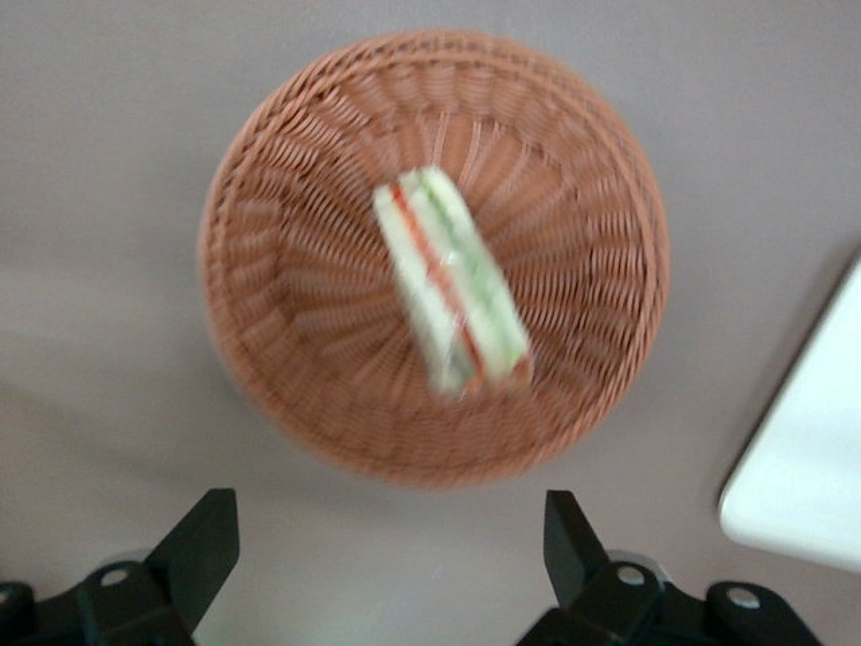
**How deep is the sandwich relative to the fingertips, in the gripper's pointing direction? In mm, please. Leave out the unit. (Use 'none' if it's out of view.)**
130

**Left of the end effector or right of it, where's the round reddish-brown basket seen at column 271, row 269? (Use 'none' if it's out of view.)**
left

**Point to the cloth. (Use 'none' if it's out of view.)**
none

